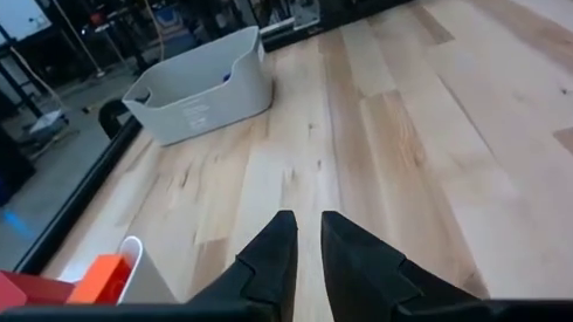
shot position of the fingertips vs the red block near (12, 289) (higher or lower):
higher
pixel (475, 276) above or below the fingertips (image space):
below
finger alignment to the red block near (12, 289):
left 5.6 inches, down 2.8 inches
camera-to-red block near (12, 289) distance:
7.6 inches
